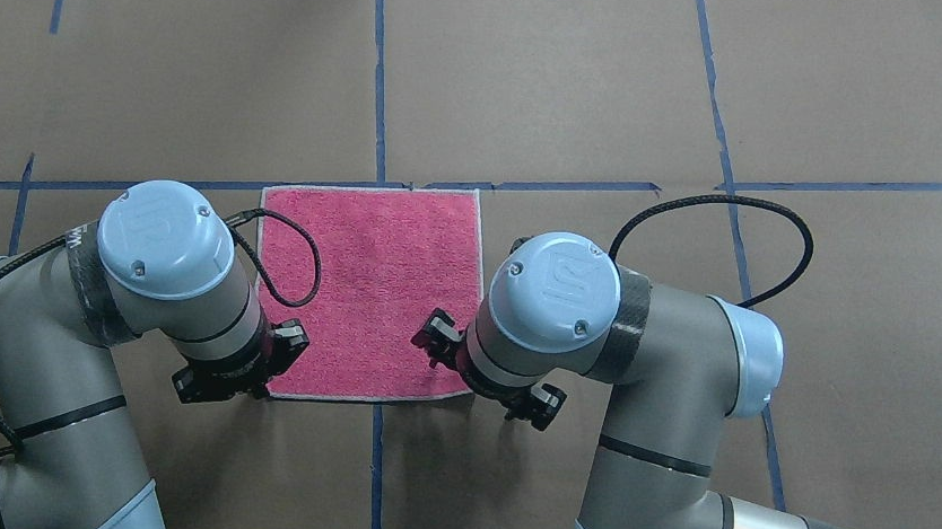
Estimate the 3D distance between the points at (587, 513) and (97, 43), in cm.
79.4
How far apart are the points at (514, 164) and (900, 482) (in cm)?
51.2
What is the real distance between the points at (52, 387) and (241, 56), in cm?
57.2
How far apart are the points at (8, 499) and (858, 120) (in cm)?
96.0
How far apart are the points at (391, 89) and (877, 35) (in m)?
0.608
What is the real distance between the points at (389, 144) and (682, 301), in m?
0.475
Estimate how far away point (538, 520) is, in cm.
76.9
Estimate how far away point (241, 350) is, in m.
0.630
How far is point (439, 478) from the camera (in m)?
0.784
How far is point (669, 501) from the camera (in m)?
0.502
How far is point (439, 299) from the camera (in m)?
0.847
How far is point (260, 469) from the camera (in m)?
0.786
